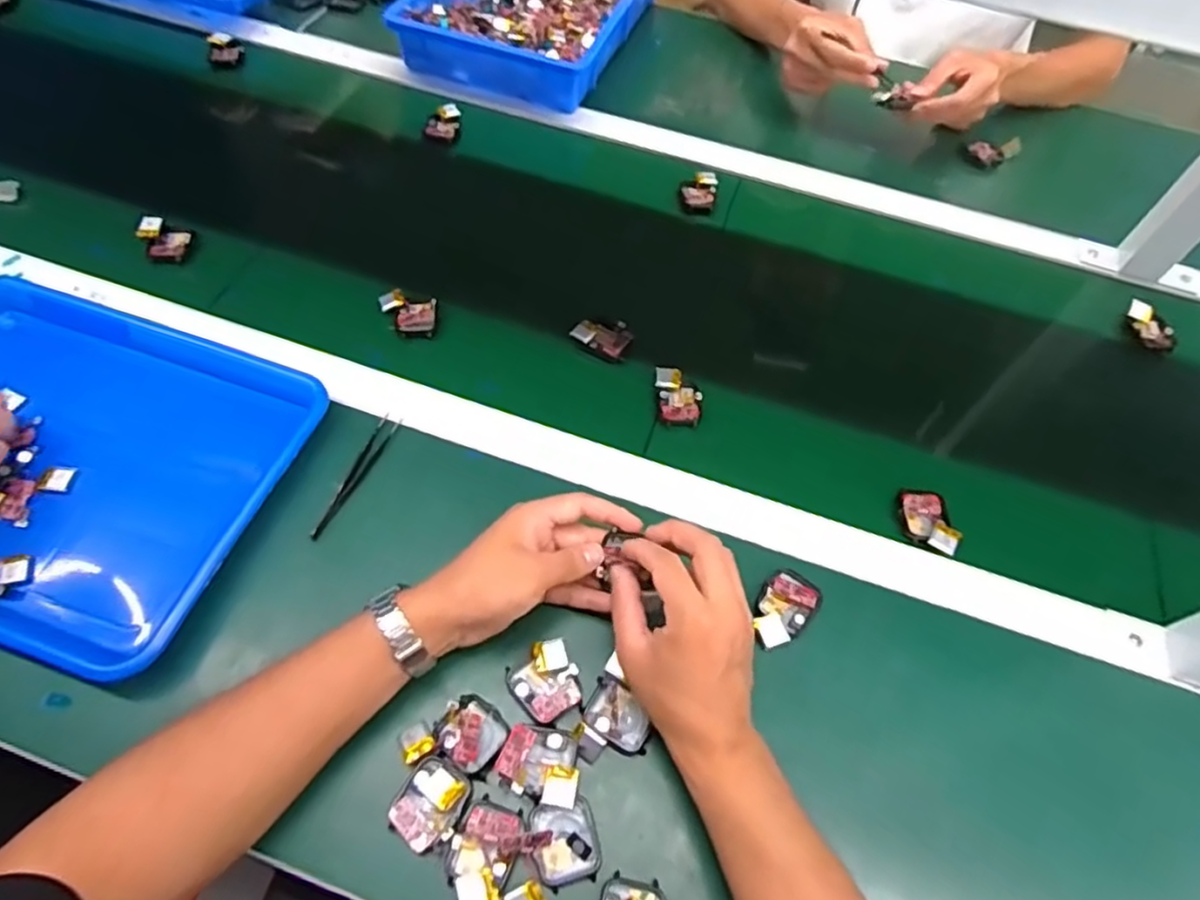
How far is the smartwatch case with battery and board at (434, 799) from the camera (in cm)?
41.6
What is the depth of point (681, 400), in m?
0.589
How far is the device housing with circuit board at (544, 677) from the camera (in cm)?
45.6
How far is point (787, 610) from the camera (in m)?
0.491
